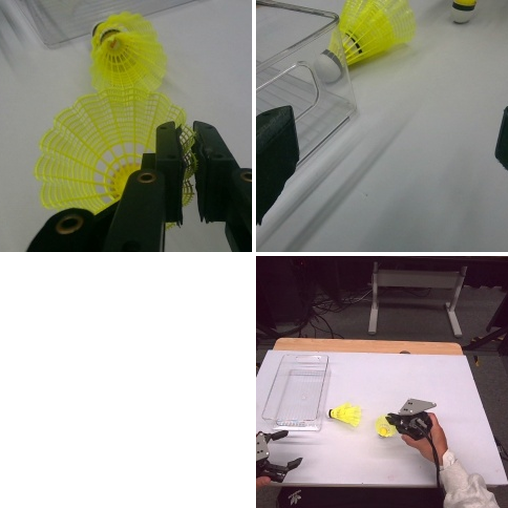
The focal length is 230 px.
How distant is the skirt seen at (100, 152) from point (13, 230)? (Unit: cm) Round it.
7 centimeters
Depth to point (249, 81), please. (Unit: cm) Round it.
22 centimeters
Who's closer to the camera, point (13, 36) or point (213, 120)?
point (213, 120)
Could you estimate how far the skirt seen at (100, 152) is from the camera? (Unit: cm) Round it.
18 centimeters
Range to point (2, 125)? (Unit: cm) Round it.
21 centimeters
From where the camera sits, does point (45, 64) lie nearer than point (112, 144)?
nope
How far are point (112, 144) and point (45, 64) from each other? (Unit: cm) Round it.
13 centimeters
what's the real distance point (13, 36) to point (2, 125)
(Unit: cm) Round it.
13 centimeters
